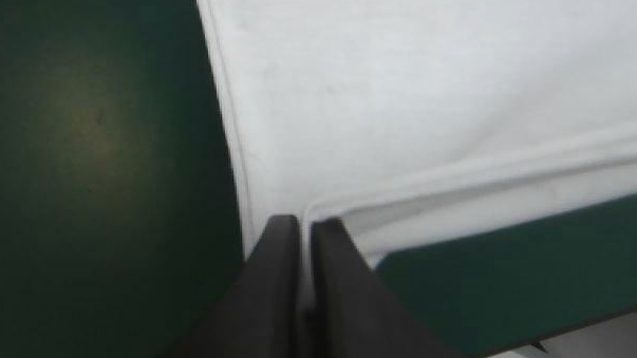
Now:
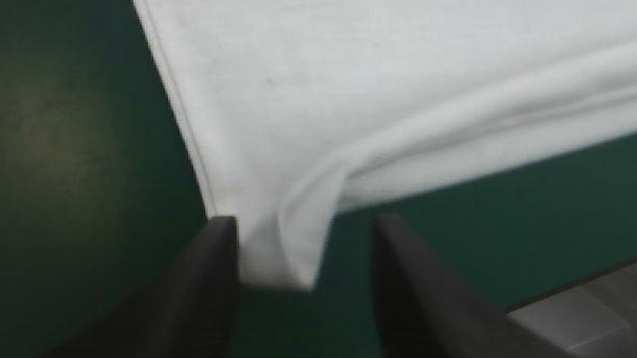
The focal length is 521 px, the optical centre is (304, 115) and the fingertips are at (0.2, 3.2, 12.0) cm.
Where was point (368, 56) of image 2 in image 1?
[435, 71]
